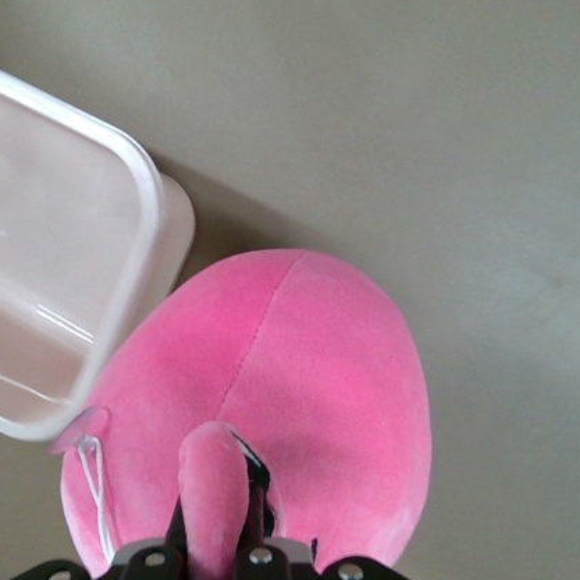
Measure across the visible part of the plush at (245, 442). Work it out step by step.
True size: about 15.0 cm
Edges: (69, 530), (418, 357)
Apparent size = sqrt((418 - 69)^2 + (530 - 357)^2) = 390 px
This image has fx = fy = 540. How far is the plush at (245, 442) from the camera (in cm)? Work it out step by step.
Distance = focal length * true size / apparent size = 540 * 15.0 / 390 = 20.8 cm
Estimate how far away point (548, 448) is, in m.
0.434
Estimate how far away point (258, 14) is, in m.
0.449
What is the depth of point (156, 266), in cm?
38.6
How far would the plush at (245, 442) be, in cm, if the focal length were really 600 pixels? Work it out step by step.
Distance = focal length * true size / apparent size = 600 * 15.0 / 390 = 23.1 cm
